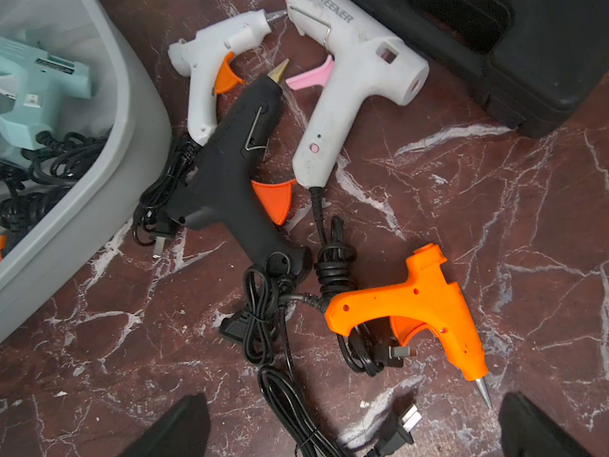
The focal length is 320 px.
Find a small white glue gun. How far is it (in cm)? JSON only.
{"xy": [209, 56], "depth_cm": 30.8}
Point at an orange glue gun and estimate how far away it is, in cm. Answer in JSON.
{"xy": [421, 303], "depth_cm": 24.9}
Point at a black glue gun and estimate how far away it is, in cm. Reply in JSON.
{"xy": [229, 160], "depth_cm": 28.2}
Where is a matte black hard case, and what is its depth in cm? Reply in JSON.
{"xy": [568, 47], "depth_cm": 22.1}
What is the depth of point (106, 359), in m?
0.31
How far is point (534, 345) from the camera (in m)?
0.26
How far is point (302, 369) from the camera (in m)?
0.29
